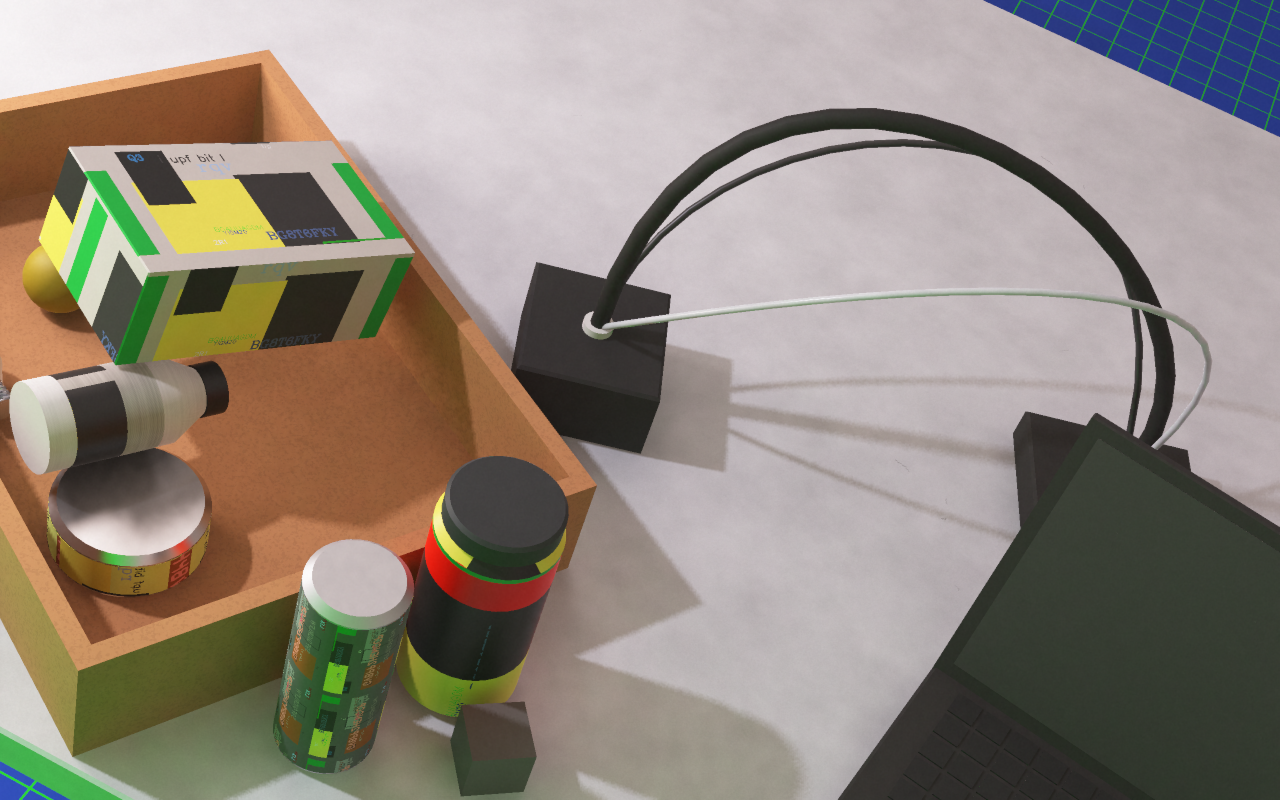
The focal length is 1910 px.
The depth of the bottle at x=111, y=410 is 39.4 inches.
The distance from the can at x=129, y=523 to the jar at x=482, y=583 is 8.2 inches.
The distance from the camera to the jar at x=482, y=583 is 36.8 inches.
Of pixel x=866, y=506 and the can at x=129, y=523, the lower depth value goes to the can at x=129, y=523.
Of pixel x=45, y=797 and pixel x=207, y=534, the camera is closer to pixel x=207, y=534.
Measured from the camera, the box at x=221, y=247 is 40.0 inches away.
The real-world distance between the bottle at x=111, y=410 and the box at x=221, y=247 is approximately 4.1 inches.
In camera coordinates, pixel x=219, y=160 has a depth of 42.2 inches.
